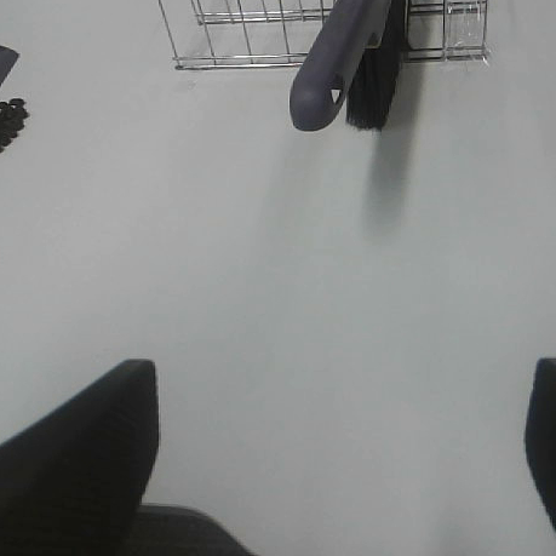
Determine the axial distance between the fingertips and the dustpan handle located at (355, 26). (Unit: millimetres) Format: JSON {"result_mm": 287}
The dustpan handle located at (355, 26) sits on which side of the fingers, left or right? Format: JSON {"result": "right"}
